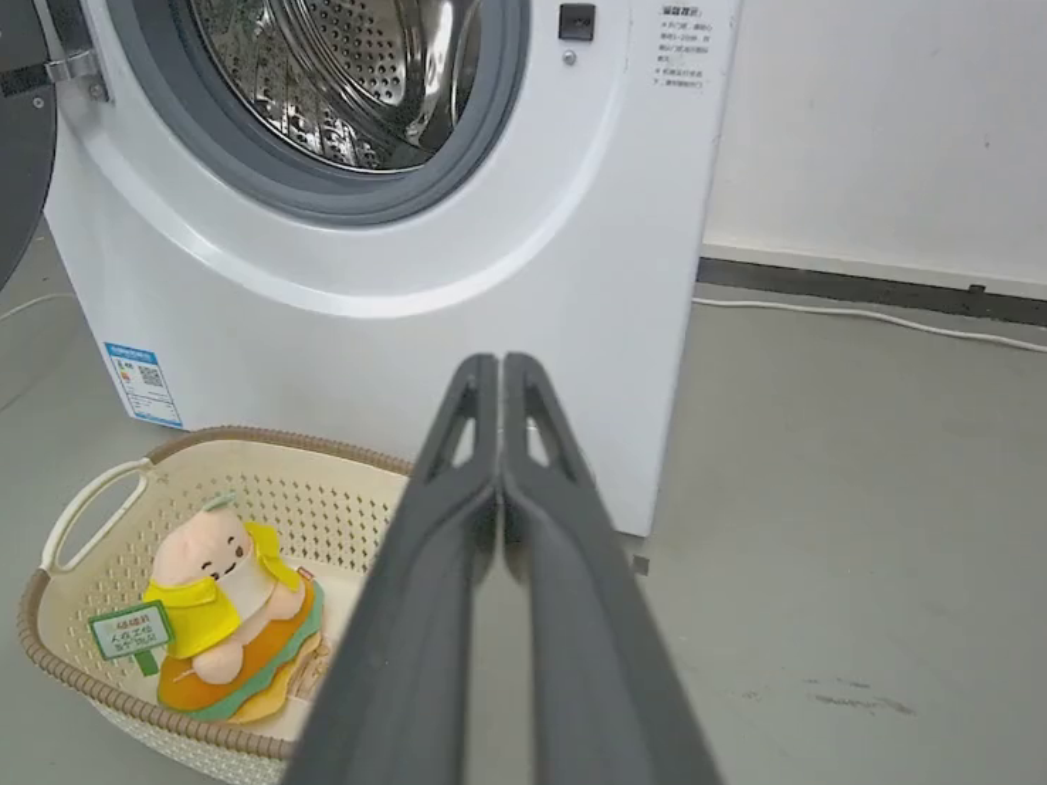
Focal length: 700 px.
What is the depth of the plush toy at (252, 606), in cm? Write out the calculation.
Actual size: about 12.5 cm
Opposite edges: (168, 618), (322, 597)
Size in pixels = sqrt((322 - 168)^2 + (618 - 597)^2) = 155 px
Distance from the camera = focal length * actual size / size in pixels = 700 * 12.5 / 155 = 56.5 cm
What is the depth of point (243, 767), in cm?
43.4
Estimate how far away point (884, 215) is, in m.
0.949
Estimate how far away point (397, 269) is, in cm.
59.1
